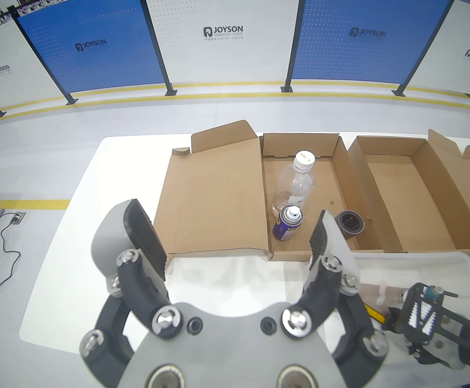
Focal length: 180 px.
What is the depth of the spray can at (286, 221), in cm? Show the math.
Real size ≈ 4.0 cm
Endpoints: (277, 217), (297, 227)
Apparent size = √((297 - 277)² + (227 - 217)²) = 22 px
Depth = focal length × real size / apparent size = 180 × 4.0 / 22 = 32.7 cm
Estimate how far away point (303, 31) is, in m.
1.683
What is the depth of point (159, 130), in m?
1.865
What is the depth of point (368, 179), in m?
0.408
